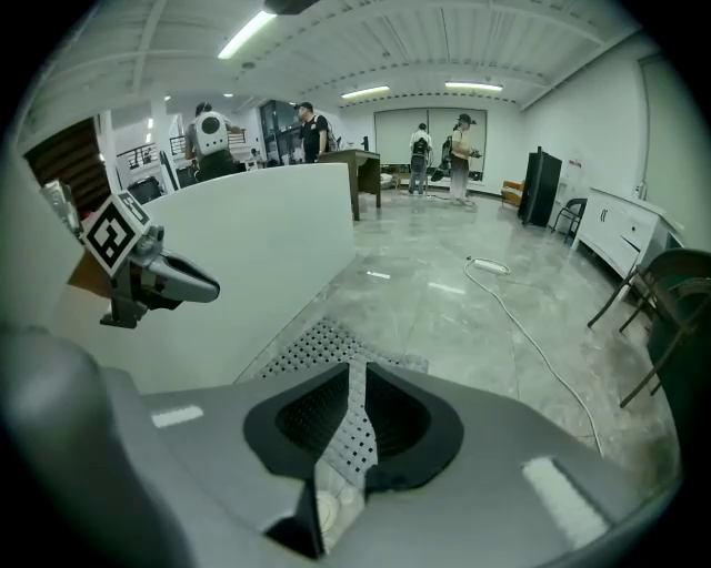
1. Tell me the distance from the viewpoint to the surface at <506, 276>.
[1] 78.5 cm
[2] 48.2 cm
[1] 78.5 cm
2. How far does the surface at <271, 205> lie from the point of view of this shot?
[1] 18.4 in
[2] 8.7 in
[1] 18.4 in
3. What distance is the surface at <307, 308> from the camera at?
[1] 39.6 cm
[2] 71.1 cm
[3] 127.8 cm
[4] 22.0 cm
[2] 71.1 cm
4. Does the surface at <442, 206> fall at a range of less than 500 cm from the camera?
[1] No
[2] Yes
[2] Yes
